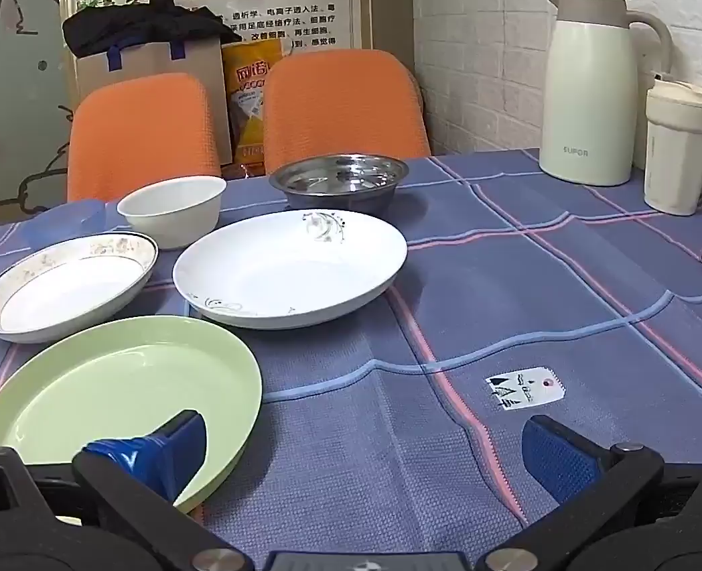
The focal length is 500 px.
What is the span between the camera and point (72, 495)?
3.01 inches

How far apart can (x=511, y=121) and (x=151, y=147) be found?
2.519 ft

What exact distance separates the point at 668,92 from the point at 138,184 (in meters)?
0.991

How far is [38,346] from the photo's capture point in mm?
336

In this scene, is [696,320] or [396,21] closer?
[696,320]

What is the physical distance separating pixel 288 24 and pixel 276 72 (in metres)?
0.457

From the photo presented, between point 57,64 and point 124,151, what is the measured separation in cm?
68.9

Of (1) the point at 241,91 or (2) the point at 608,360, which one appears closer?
(2) the point at 608,360

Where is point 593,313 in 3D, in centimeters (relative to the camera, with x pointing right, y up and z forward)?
(17.5, -2.0, 33.2)

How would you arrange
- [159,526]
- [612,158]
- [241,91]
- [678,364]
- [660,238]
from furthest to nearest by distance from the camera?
1. [241,91]
2. [612,158]
3. [660,238]
4. [678,364]
5. [159,526]

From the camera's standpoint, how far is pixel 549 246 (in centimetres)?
43.0

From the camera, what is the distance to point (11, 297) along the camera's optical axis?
386 mm

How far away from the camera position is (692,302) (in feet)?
1.085

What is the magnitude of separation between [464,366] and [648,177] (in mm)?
394

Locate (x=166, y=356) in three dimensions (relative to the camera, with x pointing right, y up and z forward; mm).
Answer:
(-123, -47, 314)

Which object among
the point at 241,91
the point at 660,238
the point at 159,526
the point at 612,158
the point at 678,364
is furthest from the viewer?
the point at 241,91

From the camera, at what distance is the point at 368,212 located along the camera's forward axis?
494 millimetres

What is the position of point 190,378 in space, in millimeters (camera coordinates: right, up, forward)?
(-100, -57, 296)

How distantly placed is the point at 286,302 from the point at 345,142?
2.617 ft

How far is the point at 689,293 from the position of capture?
1.126 feet

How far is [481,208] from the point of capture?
516 millimetres

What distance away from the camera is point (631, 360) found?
0.282 m

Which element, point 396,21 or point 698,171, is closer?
point 698,171
